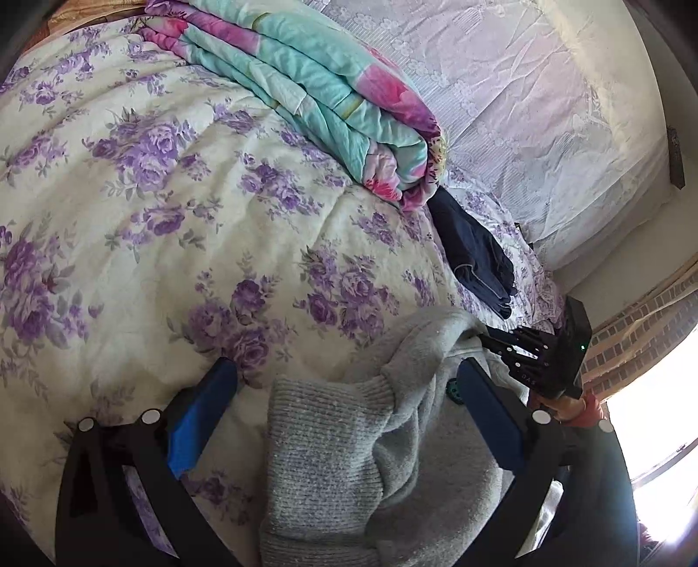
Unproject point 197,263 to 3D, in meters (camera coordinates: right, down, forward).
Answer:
(-0.067, -0.011, 0.107)

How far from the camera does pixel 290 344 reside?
0.125m

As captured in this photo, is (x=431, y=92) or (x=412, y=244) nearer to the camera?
(x=412, y=244)

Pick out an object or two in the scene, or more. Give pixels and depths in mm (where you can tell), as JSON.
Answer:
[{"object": "pants", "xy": [332, 462], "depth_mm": 78}, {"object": "white lace curtain", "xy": [537, 100]}]

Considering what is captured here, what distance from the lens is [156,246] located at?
9.4cm

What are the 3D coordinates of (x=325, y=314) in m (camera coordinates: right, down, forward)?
(-0.012, 0.015, 0.152)

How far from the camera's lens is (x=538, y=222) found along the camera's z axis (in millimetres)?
691

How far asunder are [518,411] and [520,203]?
0.815m

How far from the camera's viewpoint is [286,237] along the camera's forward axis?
15.6 cm

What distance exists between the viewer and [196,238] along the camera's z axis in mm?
111

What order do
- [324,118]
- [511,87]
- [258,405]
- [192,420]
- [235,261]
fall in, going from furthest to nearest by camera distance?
[511,87] → [324,118] → [235,261] → [258,405] → [192,420]

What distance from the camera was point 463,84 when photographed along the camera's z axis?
0.476 meters

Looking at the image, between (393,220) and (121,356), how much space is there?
25.9cm

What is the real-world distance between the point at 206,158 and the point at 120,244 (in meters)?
0.079

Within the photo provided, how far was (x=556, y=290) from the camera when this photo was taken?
84.5 cm

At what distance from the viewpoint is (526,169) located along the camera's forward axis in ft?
1.943

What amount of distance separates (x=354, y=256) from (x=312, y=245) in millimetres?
39

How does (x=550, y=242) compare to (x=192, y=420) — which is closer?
(x=192, y=420)
